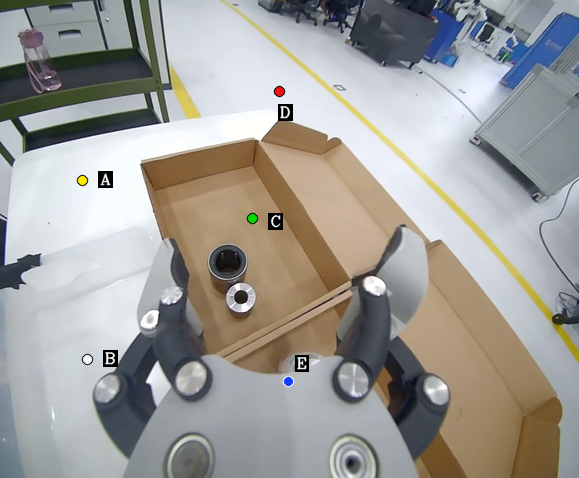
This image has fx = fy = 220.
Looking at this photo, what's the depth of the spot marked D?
70 inches
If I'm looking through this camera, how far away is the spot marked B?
10 inches
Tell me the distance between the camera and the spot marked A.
15 inches
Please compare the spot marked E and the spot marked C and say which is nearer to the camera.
The spot marked E
